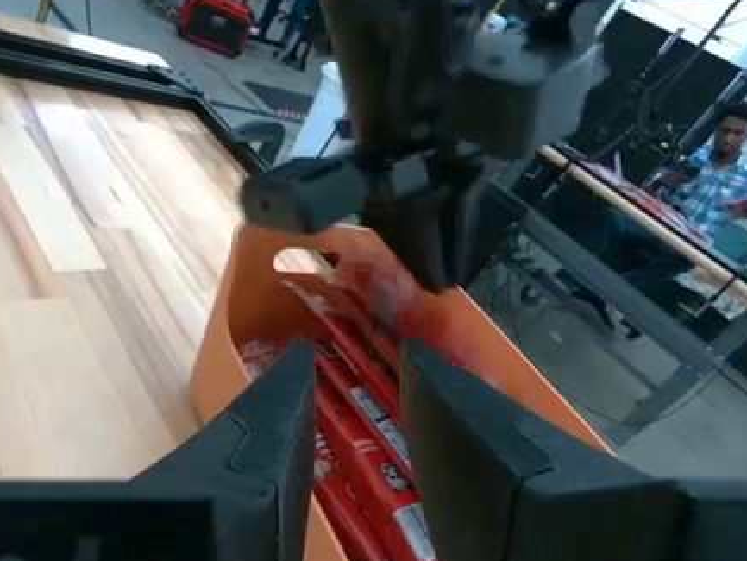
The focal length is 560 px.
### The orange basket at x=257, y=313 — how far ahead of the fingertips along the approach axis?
Approx. 0.243 meters.

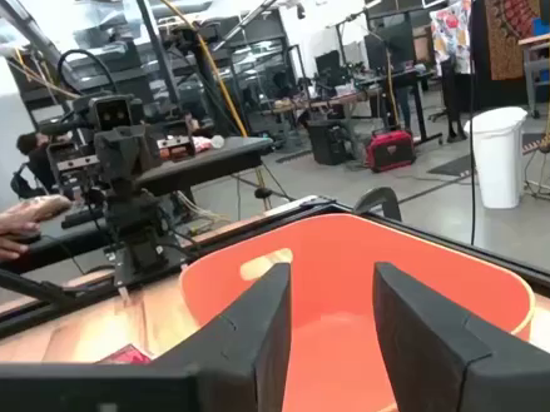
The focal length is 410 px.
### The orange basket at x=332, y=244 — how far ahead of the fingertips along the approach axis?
Approx. 0.288 meters.

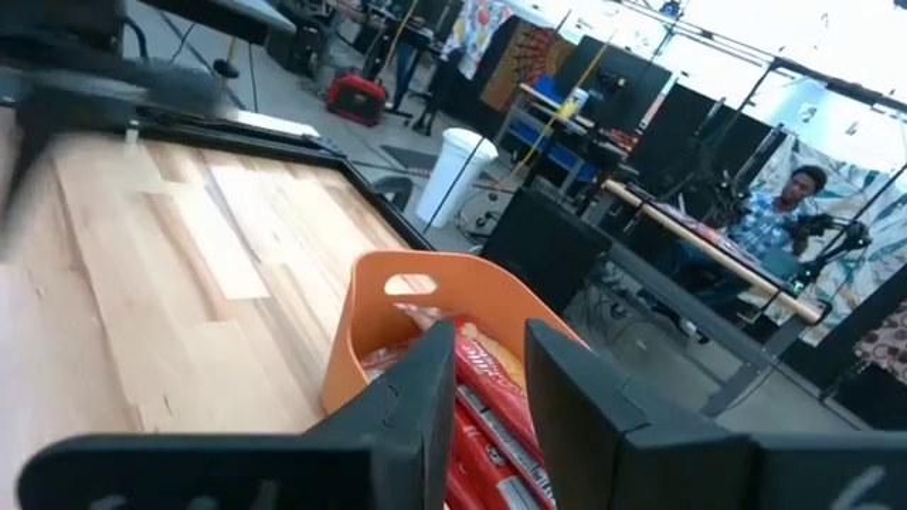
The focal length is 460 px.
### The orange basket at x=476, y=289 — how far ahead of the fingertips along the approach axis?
Approx. 0.296 meters.

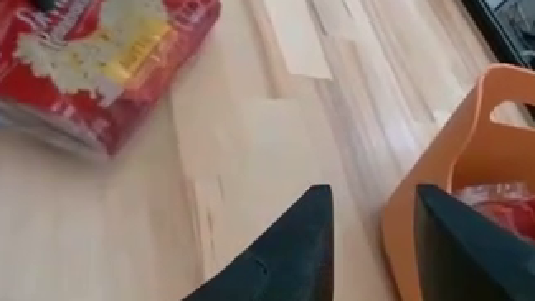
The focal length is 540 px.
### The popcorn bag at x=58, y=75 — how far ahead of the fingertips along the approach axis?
Approx. 0.155 meters.

